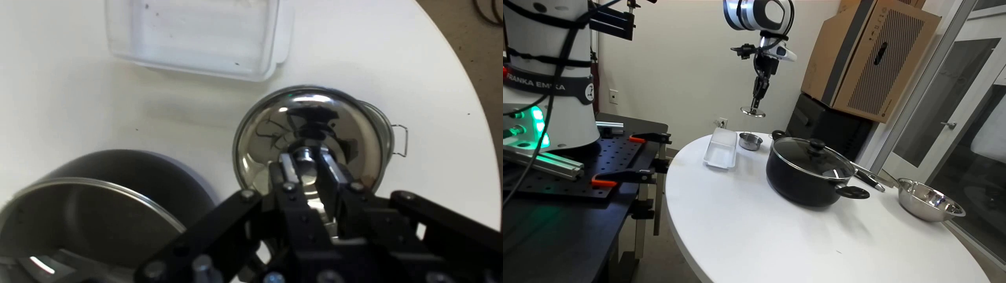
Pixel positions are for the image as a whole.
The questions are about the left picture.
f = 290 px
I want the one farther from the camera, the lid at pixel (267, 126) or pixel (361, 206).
The more distant is the lid at pixel (267, 126).
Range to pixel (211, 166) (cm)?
About 36.3 cm from the camera.
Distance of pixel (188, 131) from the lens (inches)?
13.8 in.
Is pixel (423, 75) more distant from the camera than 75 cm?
No
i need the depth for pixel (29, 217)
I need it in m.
0.334 m.
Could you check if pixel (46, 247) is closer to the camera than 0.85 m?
Yes
